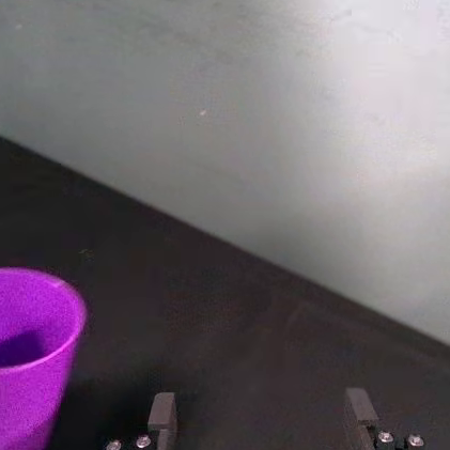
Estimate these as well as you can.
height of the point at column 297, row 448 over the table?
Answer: 0.000 metres
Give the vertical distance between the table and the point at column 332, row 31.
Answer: 0.178 metres
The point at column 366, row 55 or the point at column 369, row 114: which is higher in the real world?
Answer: the point at column 366, row 55
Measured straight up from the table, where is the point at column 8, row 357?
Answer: 0.047 metres
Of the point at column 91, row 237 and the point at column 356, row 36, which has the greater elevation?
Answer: the point at column 356, row 36
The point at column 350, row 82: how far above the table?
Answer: 0.124 metres
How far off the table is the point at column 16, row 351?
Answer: 0.051 metres
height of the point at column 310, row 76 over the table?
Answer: 0.111 metres
